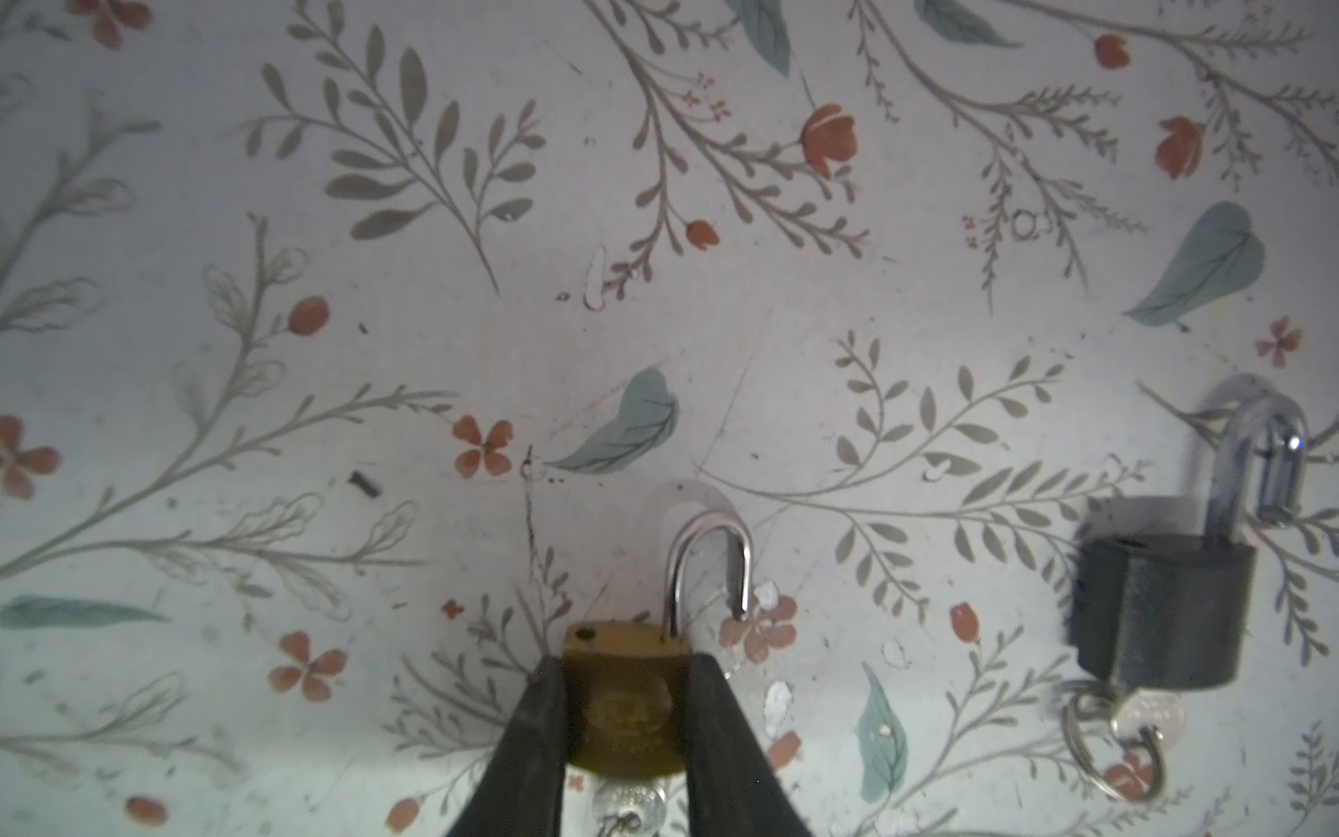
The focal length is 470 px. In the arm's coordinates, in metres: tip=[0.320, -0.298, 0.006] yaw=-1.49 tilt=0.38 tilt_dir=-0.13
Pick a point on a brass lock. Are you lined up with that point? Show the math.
Brass lock: at (626, 713)
Going straight down, the gripper lands at: (626, 684)
Offset right in the image ≈ -0.001 m
Offset up in the image ≈ 0.001 m
Image right, in the arm's axes = (cos(yaw), sin(yaw)) = (cos(-1.49), sin(-1.49)) = (0.081, -0.997)
Image up, in the arm's axes = (-sin(yaw), cos(yaw)) = (0.997, 0.081)
Move = offset right · image right + offset up · image up = -0.001 · (0.081, -0.997) + 0.001 · (0.997, 0.081) = (0.001, 0.001) m
Target = tip + move = (0.320, -0.298) + (0.001, 0.001) = (0.321, -0.297) m
Length of the move = √(0.001² + 0.001²) = 0.001 m
Lined up (within 0.02 m)? 0.001 < 0.02, so yes
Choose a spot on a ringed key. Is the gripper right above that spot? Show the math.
Ringed key: at (1144, 717)
Going straight down, the gripper lands at: (626, 684)
Offset right in the image ≈ 0.124 m
Offset up in the image ≈ -0.018 m
Image right, in the arm's axes = (cos(yaw), sin(yaw)) = (cos(-1.49), sin(-1.49)) = (0.081, -0.997)
Image up, in the arm's axes = (-sin(yaw), cos(yaw)) = (0.997, 0.081)
Move = offset right · image right + offset up · image up = 0.124 · (0.081, -0.997) + (-0.018) · (0.997, 0.081) = (-0.008, -0.125) m
Target = tip + move = (0.320, -0.298) + (-0.008, -0.125) = (0.312, -0.423) m
Length of the move = √((-0.008)² + (-0.125)²) = 0.125 m
Lined up (within 0.02 m)? 0.125 ≥ 0.02, so no
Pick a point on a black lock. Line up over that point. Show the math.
Black lock: at (1167, 616)
Going straight down, the gripper lands at: (626, 684)
Offset right in the image ≈ 0.110 m
Offset up in the image ≈ 0.012 m
Image right, in the arm's axes = (cos(yaw), sin(yaw)) = (cos(-1.49), sin(-1.49)) = (0.081, -0.997)
Image up, in the arm's axes = (-sin(yaw), cos(yaw)) = (0.997, 0.081)
Move = offset right · image right + offset up · image up = 0.110 · (0.081, -0.997) + 0.012 · (0.997, 0.081) = (0.021, -0.109) m
Target = tip + move = (0.320, -0.298) + (0.021, -0.109) = (0.341, -0.407) m
Length of the move = √(0.021² + (-0.109)²) = 0.111 m
Already lined up (within 0.02 m)? 0.111 ≥ 0.02, so no
